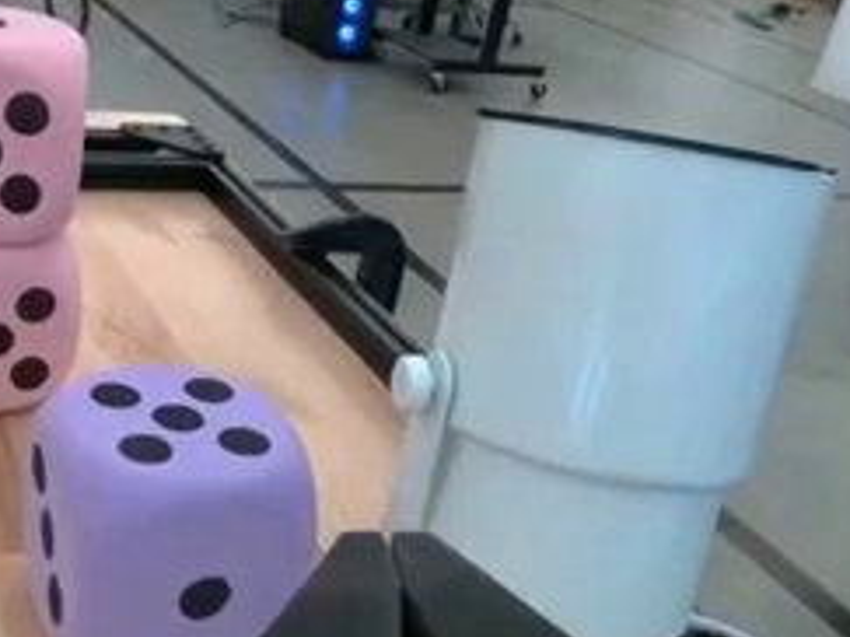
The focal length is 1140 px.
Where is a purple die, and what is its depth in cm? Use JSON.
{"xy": [176, 495], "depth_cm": 33.7}
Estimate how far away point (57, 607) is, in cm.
36.3
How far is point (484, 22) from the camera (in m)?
4.924
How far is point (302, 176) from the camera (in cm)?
346.9
